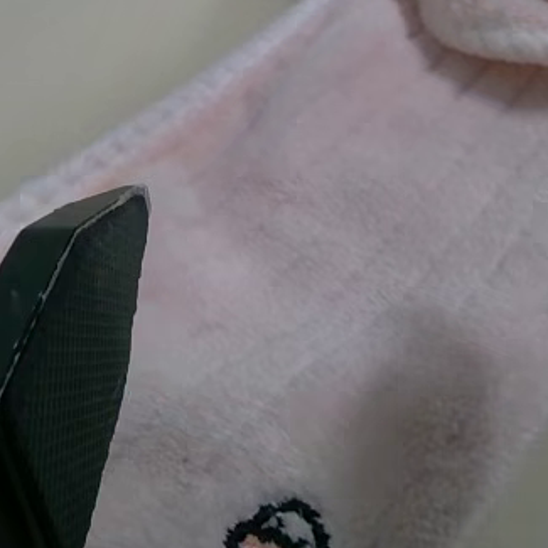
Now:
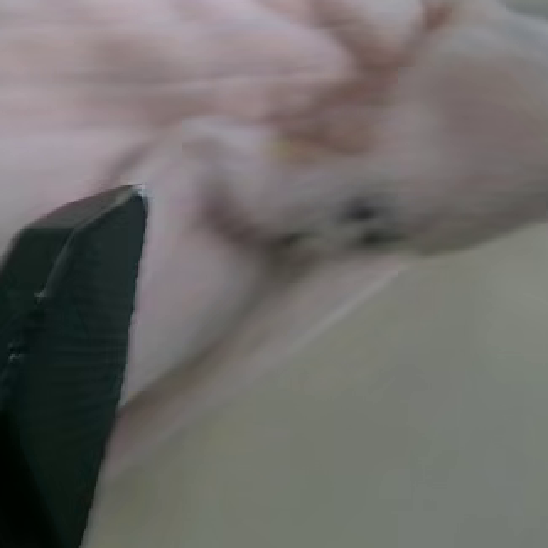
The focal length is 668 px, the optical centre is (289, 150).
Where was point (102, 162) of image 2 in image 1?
hidden
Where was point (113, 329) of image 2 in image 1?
on the gripper
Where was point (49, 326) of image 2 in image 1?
on the gripper
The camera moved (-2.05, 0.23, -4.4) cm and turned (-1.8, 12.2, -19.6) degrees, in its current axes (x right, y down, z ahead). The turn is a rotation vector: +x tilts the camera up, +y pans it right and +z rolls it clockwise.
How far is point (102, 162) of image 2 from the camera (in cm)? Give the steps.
In image 1: hidden, so can't triangulate
Estimated depth ≈ 13.9 cm
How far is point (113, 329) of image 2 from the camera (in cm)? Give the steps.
In image 1: it moves with the camera, so can't triangulate
Estimated depth ≈ 8.5 cm
